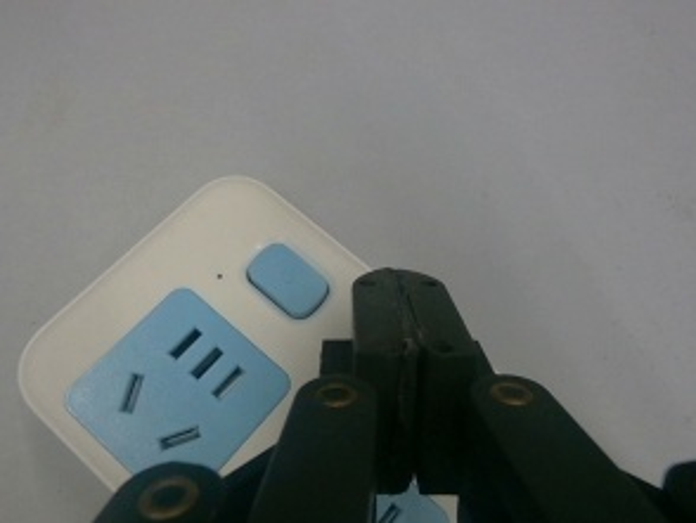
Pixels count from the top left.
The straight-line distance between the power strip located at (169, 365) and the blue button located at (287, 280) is 30 mm.
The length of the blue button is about 18 mm.
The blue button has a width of 11 mm.
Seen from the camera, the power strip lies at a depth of 107 mm.
